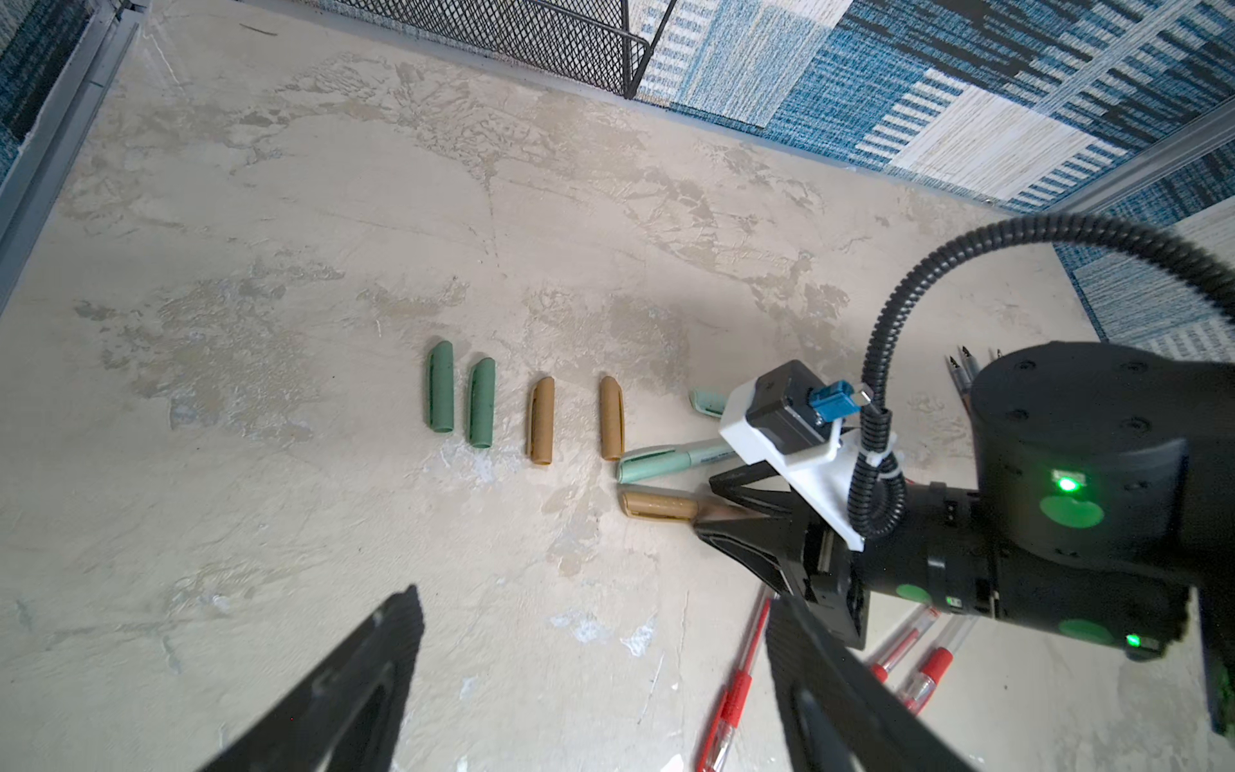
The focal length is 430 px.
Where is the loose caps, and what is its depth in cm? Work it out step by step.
Position in the image: (541, 422)
Edges: (539, 466), (542, 377)
Apparent size = √((542 − 539)² + (466 − 377)²) = 89 px
Physical size ≈ 5.8 cm
Depth = focal length × physical size ÷ apparent size = 430 × 5.8 ÷ 89 = 28.0 cm
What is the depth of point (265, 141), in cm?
31.7
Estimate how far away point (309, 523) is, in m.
0.245
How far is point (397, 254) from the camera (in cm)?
31.8
